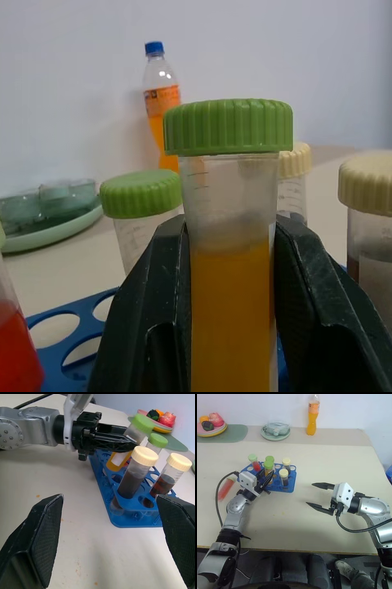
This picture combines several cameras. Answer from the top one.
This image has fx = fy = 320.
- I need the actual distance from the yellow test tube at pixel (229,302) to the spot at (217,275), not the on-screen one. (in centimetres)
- 0.8 centimeters
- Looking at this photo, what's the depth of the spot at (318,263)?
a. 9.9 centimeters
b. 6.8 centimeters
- b. 6.8 centimeters
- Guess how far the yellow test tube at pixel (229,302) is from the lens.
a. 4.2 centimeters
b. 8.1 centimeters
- b. 8.1 centimeters
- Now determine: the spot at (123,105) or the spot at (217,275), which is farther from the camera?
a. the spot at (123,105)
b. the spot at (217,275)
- a. the spot at (123,105)
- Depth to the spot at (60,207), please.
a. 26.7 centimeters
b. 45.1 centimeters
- b. 45.1 centimeters
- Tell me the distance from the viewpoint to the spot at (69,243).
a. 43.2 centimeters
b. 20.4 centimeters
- a. 43.2 centimeters
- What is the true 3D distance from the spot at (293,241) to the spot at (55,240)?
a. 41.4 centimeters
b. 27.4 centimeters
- a. 41.4 centimeters
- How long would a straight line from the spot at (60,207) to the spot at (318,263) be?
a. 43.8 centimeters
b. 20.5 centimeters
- a. 43.8 centimeters
